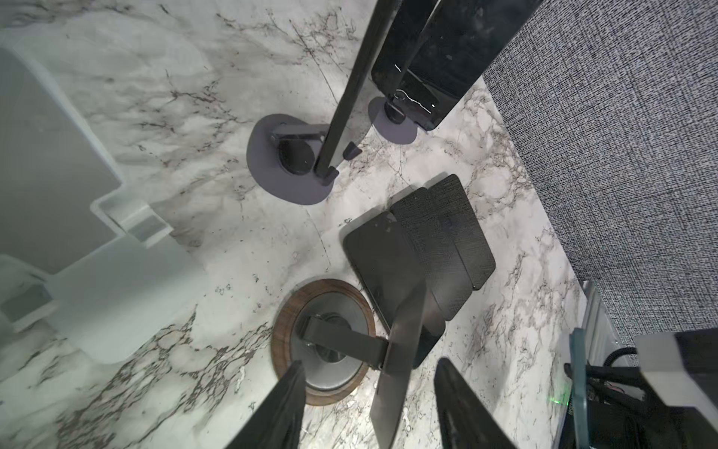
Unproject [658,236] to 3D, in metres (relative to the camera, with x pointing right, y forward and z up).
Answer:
(0.566, 0.490, -0.009)

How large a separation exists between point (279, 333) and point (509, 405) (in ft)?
1.063

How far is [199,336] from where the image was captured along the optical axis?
16.9 centimetres

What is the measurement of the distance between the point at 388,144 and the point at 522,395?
1.218ft

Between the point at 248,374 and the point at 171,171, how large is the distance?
0.149 meters

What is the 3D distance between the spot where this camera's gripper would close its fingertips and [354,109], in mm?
125

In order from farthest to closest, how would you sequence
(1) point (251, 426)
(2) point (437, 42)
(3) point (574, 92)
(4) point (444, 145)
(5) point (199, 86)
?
(3) point (574, 92) → (4) point (444, 145) → (2) point (437, 42) → (5) point (199, 86) → (1) point (251, 426)

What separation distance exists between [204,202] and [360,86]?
0.471 feet

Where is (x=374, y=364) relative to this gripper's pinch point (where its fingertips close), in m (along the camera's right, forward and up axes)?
(0.004, 0.063, -0.028)

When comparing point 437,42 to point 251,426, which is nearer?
point 251,426

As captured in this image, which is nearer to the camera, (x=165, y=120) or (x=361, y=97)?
(x=361, y=97)

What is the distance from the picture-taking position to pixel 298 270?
217mm

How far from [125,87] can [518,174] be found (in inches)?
22.54

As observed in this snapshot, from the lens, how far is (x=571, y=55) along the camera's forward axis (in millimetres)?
463

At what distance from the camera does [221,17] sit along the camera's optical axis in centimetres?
22.9

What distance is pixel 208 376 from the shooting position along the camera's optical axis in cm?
16.8

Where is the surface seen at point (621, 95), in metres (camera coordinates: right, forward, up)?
(0.445, 0.443, 0.224)

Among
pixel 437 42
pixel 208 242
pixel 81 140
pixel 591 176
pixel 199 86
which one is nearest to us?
pixel 81 140

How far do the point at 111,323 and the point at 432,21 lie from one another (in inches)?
12.41

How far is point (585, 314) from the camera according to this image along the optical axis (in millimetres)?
537

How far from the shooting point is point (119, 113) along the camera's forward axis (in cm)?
17.2

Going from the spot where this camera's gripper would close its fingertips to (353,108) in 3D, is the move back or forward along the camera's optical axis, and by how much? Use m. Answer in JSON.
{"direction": "forward", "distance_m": 0.046}

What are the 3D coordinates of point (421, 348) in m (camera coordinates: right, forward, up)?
(0.054, 0.263, -0.115)

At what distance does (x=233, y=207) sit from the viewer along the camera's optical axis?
19.9cm

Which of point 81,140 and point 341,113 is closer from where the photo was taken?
point 81,140

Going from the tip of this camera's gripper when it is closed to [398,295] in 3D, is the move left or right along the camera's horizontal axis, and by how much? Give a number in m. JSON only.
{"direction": "right", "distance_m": 0.031}

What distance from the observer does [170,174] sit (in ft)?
0.593
